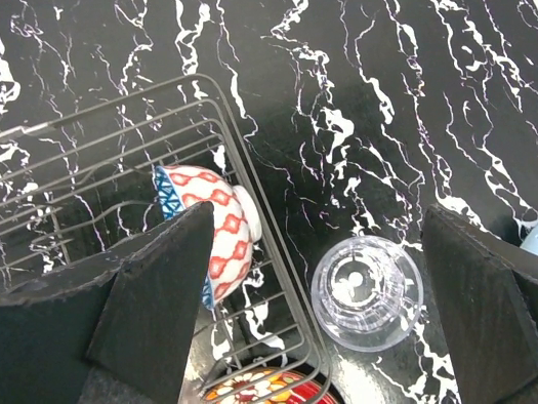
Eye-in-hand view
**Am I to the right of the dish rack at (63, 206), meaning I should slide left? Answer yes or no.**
yes

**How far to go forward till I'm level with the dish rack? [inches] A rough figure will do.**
6

